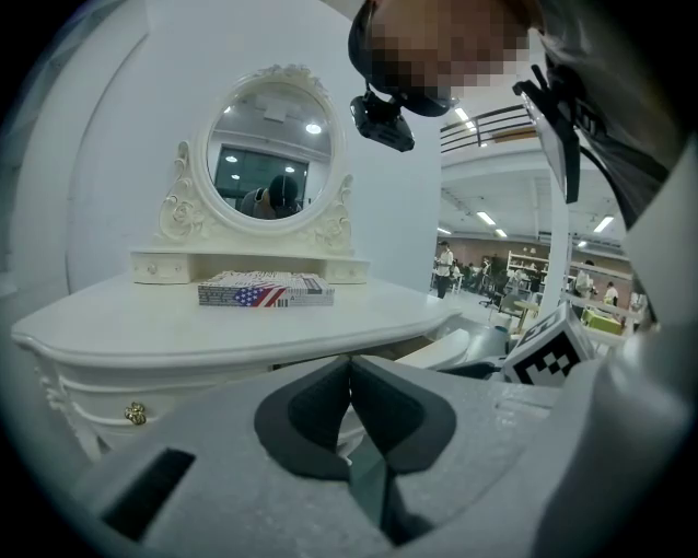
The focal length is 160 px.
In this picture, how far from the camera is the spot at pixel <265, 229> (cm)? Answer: Approximately 48.2 cm.
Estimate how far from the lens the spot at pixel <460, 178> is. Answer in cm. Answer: Approximately 244.1 cm.
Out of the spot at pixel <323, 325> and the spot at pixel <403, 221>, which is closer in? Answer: The spot at pixel <323, 325>.
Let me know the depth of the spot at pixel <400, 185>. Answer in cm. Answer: Approximately 77.2 cm.
